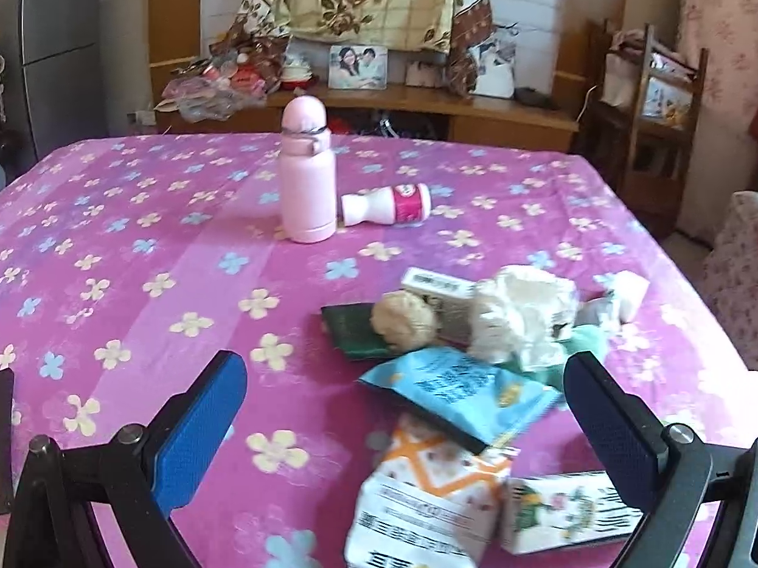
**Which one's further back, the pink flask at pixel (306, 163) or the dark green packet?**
pink flask

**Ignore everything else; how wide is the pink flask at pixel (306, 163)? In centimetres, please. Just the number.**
6.2

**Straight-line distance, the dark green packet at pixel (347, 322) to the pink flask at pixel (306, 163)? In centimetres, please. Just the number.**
18.0

